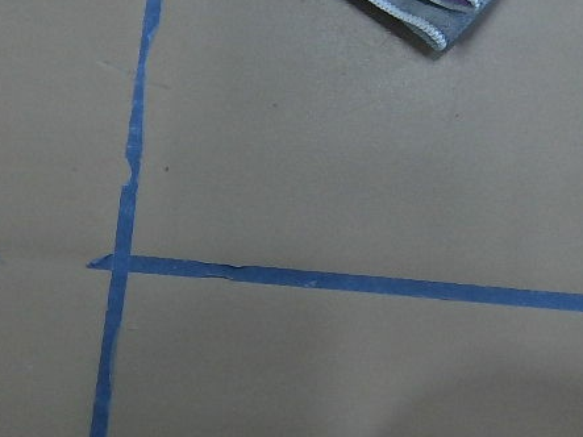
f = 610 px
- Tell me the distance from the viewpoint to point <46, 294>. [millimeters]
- Its depth is about 363 mm.
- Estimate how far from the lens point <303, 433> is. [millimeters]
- 343 mm from the camera.
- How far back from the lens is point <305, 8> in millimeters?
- 372 mm.
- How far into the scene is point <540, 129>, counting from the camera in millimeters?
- Estimated at 353 mm.
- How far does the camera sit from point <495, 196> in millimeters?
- About 350 mm.
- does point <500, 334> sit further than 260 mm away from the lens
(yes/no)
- yes
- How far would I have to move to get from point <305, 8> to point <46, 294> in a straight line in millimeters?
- Best guess: 229 mm.
